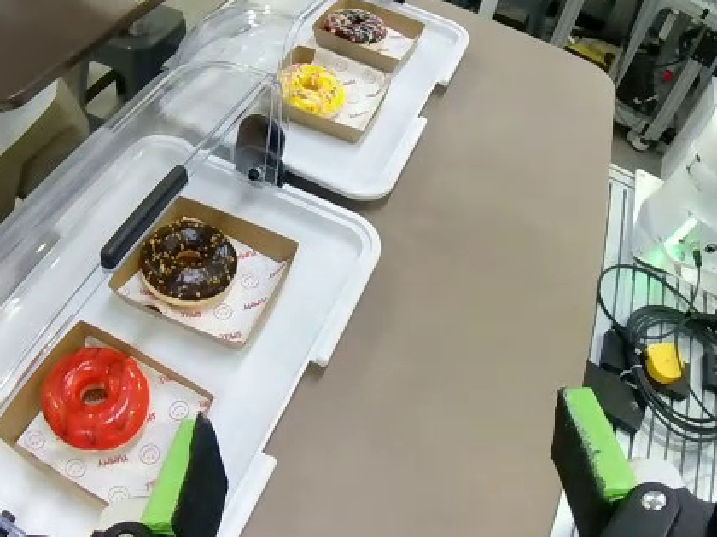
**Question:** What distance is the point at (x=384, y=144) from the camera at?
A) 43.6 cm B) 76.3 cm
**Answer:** B

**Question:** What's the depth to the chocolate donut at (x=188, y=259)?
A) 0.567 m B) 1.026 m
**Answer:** A

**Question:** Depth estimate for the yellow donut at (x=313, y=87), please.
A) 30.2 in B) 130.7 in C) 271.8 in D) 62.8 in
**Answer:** A

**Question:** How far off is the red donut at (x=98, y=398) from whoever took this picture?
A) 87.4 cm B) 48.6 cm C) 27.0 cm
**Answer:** B

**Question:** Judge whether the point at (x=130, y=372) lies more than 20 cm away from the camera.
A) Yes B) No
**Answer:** A

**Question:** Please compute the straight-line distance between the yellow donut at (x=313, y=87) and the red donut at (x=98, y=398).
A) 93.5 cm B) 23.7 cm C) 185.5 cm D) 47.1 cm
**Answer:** D

